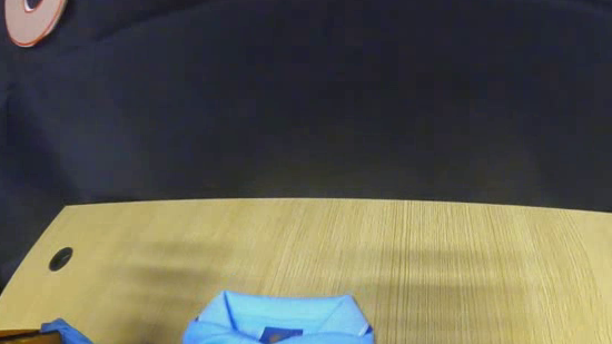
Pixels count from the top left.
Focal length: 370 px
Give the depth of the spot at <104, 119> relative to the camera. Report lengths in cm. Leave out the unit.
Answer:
42.0
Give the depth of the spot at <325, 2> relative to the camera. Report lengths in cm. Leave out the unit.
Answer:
27.3
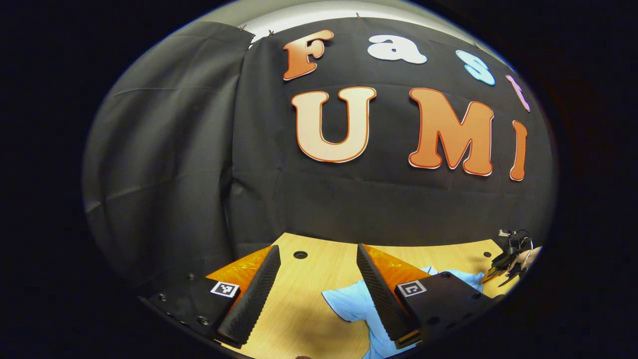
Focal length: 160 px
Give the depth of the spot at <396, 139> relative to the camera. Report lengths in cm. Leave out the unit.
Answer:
46.0
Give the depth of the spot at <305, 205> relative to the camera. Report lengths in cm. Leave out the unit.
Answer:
64.4
